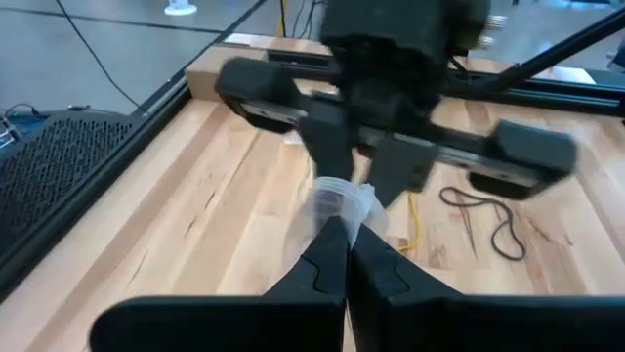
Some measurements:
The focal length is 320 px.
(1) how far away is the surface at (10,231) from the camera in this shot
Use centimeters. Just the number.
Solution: 51.3
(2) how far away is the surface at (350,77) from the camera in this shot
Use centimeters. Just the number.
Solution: 16.6
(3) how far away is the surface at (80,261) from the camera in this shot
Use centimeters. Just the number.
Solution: 31.4
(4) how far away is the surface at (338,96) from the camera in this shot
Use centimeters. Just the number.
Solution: 17.3
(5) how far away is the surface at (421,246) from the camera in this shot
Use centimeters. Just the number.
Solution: 33.5
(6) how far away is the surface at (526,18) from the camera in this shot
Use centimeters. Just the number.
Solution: 302.7
